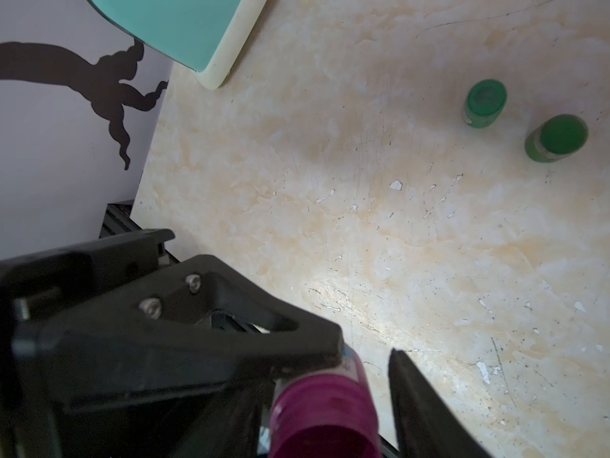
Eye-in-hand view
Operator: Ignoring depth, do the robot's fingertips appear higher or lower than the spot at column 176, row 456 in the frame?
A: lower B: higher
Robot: B: higher
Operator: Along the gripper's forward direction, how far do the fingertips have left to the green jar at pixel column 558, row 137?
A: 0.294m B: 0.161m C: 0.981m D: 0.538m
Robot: B: 0.161m
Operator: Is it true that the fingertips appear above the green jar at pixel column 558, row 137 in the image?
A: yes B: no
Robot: B: no
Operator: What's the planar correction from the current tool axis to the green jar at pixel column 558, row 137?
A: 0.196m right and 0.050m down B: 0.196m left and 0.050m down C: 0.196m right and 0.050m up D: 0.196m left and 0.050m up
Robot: C: 0.196m right and 0.050m up
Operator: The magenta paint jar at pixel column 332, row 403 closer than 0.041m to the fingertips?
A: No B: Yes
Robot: B: Yes
